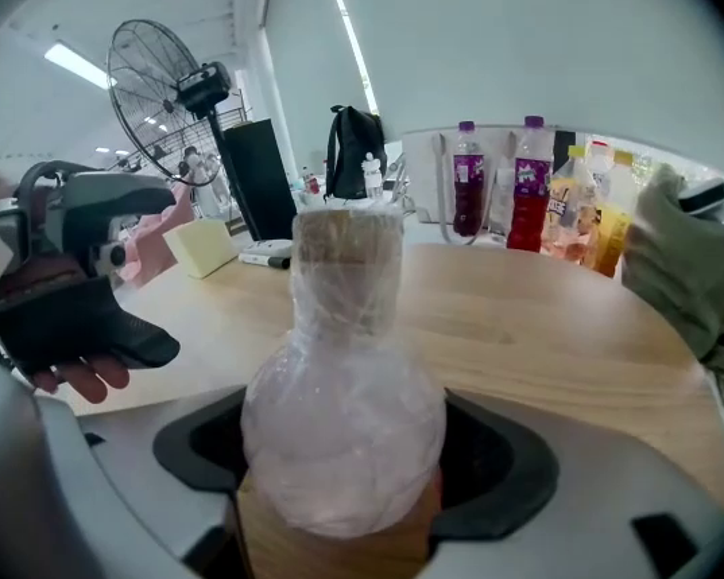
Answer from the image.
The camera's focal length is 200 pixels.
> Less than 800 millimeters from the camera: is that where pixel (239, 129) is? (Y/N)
N
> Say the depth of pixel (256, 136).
Seen from the camera, pixel (256, 136) lies at a depth of 125.2 centimeters.
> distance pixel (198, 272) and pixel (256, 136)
The 3D distance between pixel (198, 272) and pixel (256, 136) comes to 155.4 centimeters.
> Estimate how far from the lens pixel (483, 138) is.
In this image, the depth of pixel (483, 138) is roughly 36.5 centimeters.
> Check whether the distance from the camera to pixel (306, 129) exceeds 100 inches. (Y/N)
N
